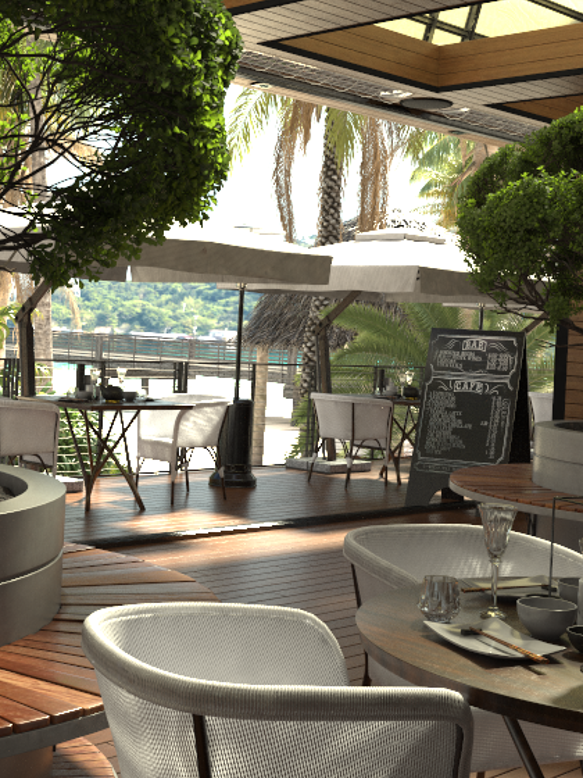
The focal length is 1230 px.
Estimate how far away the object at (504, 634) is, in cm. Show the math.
Edge pixels: (425, 621), (557, 653)
Actual span ≈ 25.2 cm
Apparent span = √((557 − 425)² + (653 − 621)²) = 136 px
Distance = focal length × actual span ÷ apparent span = 1230 × 25.2 ÷ 136 = 227.9 cm
